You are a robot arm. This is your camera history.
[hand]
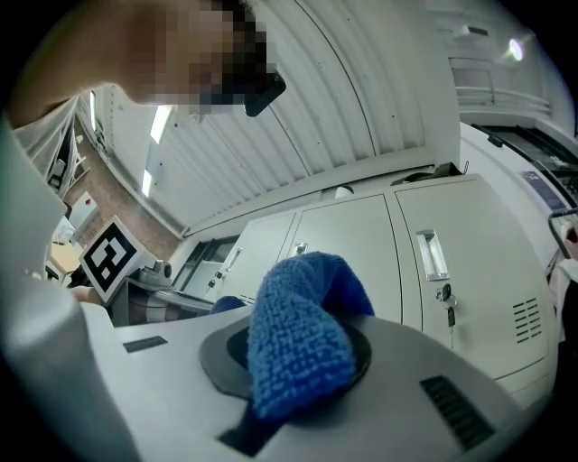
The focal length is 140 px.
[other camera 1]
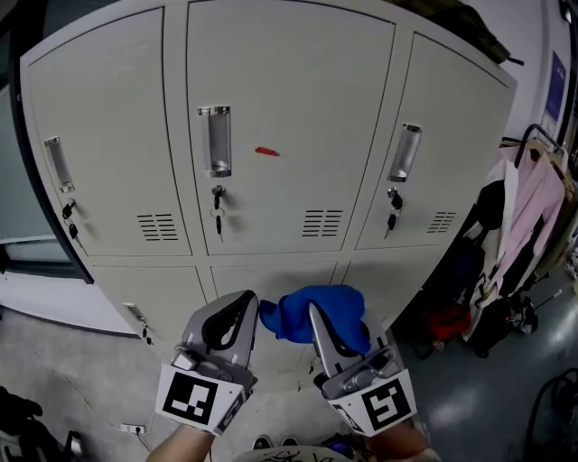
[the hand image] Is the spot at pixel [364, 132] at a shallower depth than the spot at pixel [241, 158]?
Yes.
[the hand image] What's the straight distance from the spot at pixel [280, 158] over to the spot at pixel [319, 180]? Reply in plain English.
approx 1.7 feet
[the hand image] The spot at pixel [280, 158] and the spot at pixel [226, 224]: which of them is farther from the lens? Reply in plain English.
The farther one is the spot at pixel [226, 224].
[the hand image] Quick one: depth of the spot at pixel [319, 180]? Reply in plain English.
It's 4.5 feet away.
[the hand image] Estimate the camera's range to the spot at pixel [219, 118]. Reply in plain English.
Looks like 4.0 feet.
